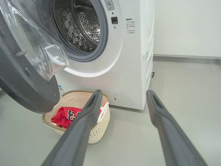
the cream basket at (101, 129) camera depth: 47.6 cm.
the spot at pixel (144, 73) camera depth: 49.3 cm.
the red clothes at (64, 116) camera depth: 56.0 cm.
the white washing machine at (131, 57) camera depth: 42.9 cm.
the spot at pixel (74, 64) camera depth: 58.1 cm.
